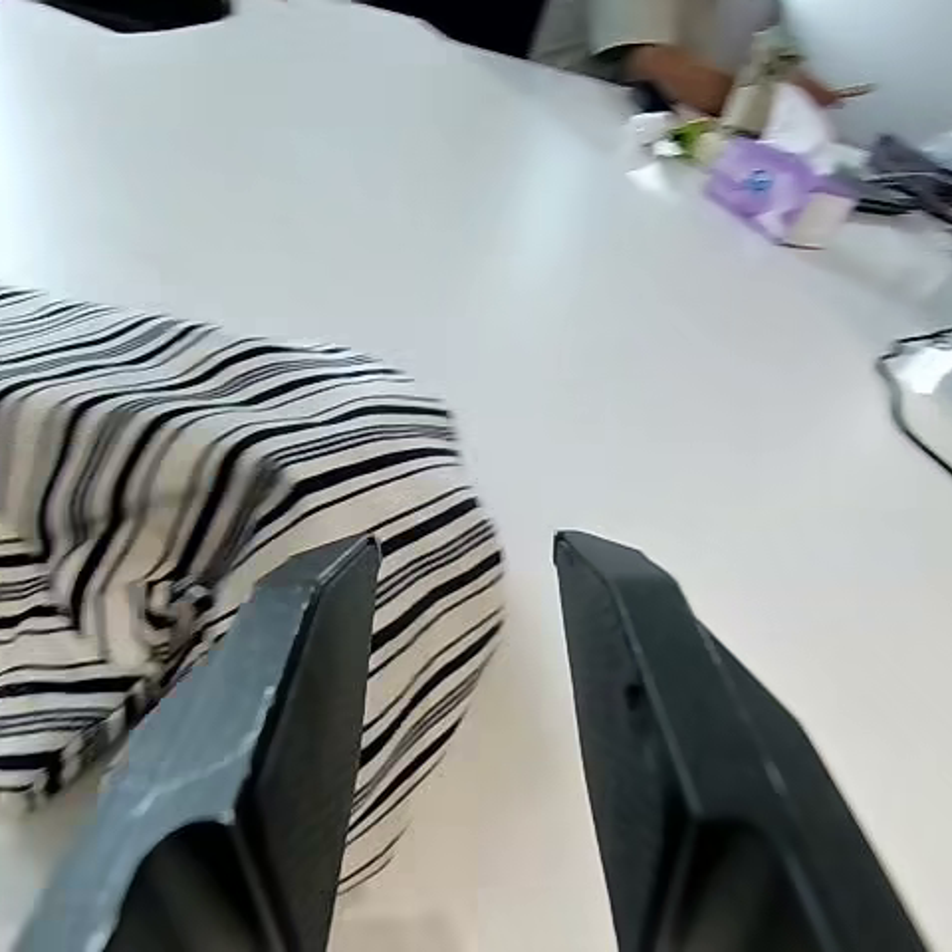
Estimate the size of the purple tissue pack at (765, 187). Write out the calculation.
Physical size ≈ 15.1 cm
Endpoints: (718, 161), (838, 227)
Apparent size = √((838 − 718)² + (227 − 161)²) = 137 px
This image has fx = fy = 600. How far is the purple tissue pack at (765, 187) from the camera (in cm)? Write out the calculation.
Depth = focal length × physical size ÷ apparent size = 600 × 15.1 ÷ 137 = 66.1 cm
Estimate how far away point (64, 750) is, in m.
0.144
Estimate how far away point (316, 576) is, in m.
0.078
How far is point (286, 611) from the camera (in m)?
0.072
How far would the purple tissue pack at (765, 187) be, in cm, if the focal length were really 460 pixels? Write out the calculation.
Depth = focal length × physical size ÷ apparent size = 460 × 15.1 ÷ 137 = 50.7 cm
